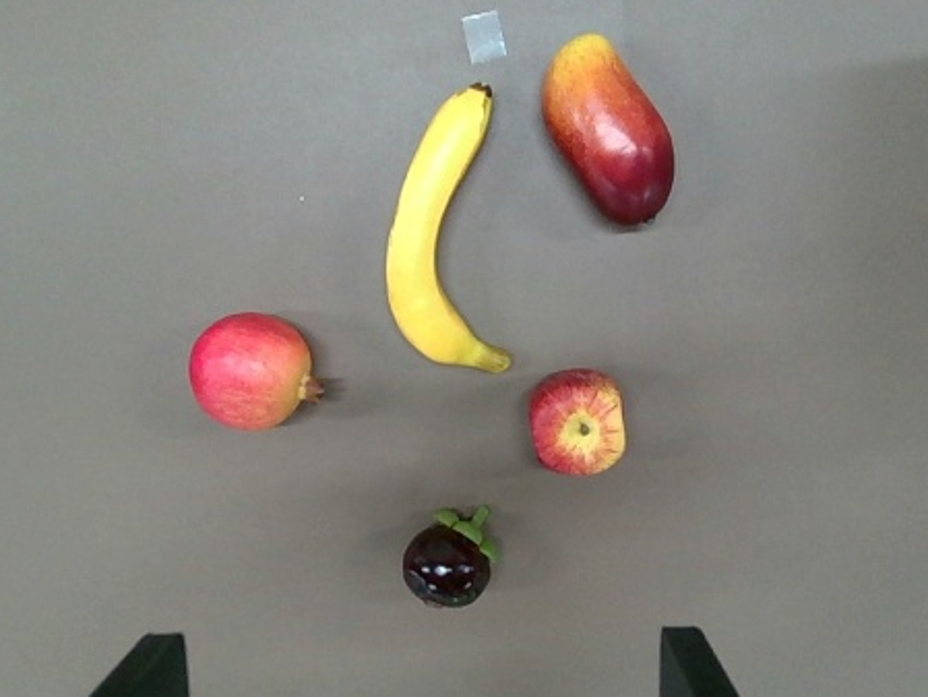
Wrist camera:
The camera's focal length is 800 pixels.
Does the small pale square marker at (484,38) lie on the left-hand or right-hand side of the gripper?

right

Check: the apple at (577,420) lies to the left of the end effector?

no

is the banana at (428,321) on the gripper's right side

no

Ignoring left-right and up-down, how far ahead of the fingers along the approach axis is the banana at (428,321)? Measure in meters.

0.370 m

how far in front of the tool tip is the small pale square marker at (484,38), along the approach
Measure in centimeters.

38.2 cm

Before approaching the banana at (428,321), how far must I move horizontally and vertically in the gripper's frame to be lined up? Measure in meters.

left 0.024 m; up 0.046 m

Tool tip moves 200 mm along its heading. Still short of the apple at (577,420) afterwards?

yes

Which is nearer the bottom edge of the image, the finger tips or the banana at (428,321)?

the finger tips

